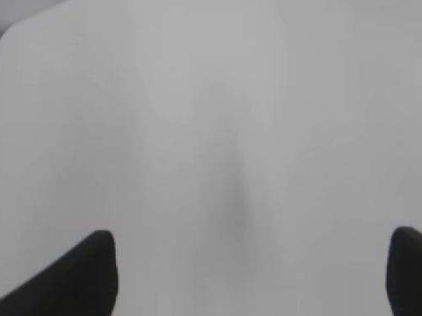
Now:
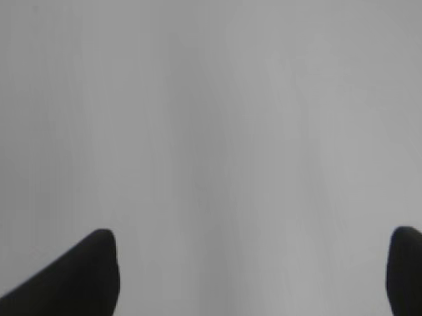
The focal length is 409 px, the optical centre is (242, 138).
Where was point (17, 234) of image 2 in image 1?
out of view
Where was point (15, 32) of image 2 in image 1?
[34, 226]
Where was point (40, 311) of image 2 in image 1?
on the gripper
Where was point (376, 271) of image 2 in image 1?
out of view
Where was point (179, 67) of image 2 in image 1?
[228, 296]
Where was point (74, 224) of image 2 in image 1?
out of view
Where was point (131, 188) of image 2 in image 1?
out of view
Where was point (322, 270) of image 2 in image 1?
out of view
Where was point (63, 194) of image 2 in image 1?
out of view
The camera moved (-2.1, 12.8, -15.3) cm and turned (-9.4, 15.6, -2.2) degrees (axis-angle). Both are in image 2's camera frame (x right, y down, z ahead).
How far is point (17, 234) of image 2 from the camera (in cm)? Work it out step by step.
In image 1: out of view, so can't triangulate
Estimated depth: about 42.0 cm
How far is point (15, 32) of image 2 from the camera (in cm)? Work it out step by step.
In image 1: (34, 226)
Lens distortion: small
With the camera's turn undone = (34, 226) rotated by (9.4, -15.6, 2.2) degrees = (-129, 156)
Disparity in x = -129 - 15 = -144 px
Pixels from centre = -129 - 242 = -371 px
Depth = (focal length * move right - pixels from centre * move ahead) / disparity = (409 * (-2.1) - (-371) * (-15.3)) / (-144) = (-858.9 - 5676.3) / (-144) = -6535.2 / (-144) = 45.4 cm
